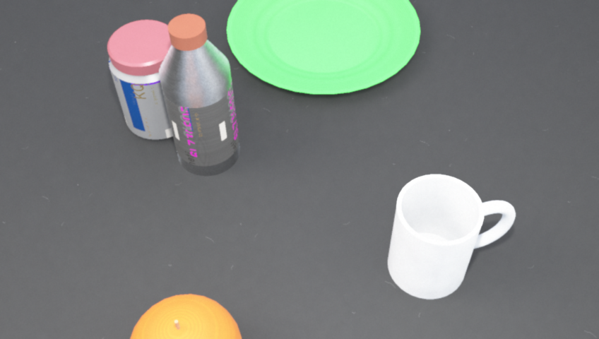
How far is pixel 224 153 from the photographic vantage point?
2.133 feet

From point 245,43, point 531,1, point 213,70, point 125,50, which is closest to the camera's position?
point 213,70

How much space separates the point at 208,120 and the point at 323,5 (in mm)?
277

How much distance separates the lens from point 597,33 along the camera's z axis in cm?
78.5

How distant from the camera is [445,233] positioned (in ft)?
2.00

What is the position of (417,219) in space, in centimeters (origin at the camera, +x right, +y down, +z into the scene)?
(10.1, 4.3, 60.1)

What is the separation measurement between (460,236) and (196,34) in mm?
274

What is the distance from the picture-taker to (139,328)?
1.636ft

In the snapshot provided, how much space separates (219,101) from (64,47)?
277mm

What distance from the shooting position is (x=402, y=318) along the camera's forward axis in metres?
0.57

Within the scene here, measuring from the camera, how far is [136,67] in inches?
24.26

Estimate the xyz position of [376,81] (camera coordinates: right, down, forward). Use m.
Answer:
(0.079, -0.090, 0.717)

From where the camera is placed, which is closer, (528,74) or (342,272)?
(342,272)

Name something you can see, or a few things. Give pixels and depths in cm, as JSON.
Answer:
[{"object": "plate", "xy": [323, 42], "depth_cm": 77.6}, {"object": "jar", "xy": [140, 76], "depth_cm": 62.7}]

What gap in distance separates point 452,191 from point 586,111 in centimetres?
23.7

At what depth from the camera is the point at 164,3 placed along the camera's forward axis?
2.716 ft

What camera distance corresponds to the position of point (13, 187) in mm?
661

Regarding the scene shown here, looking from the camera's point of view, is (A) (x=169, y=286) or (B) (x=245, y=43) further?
(B) (x=245, y=43)
